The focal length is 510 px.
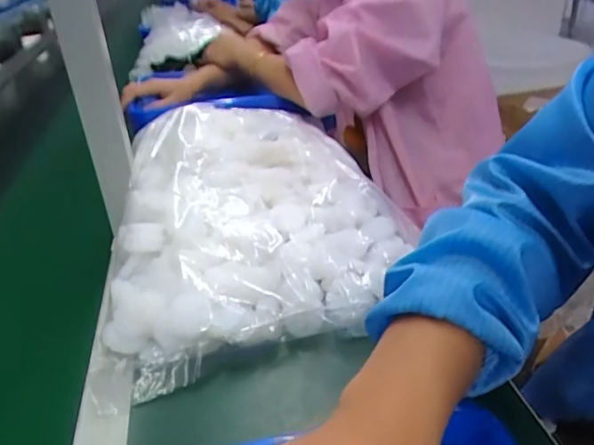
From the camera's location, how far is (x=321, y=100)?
0.81m

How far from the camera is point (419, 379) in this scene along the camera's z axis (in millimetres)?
277

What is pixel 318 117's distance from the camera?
0.83 meters

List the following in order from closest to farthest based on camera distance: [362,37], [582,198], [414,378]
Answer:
[414,378], [582,198], [362,37]

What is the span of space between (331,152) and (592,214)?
0.33 m

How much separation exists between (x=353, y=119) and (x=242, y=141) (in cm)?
49.4

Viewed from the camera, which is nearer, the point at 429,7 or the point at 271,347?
the point at 271,347

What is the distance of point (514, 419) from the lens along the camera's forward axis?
0.41 metres

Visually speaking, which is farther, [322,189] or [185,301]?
[322,189]

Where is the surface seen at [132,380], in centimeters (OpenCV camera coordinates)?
(-13.2, 12.7, 40.8)

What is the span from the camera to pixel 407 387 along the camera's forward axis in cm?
27.3

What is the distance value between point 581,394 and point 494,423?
4.14 inches

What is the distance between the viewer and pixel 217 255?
0.46 meters

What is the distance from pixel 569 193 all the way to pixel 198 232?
0.31 metres

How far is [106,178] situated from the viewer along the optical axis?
0.59 meters

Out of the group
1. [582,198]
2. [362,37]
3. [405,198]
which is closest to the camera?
[582,198]

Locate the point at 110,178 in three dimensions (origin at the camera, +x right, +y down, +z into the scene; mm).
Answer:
(-216, -51, 588)

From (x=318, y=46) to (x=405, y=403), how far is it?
624 mm

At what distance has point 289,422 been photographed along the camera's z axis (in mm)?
387

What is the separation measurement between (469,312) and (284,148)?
356 mm

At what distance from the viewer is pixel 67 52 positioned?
18.80 inches

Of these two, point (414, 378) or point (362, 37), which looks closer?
point (414, 378)

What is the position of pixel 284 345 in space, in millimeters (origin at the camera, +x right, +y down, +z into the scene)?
(-11, 109, 451)
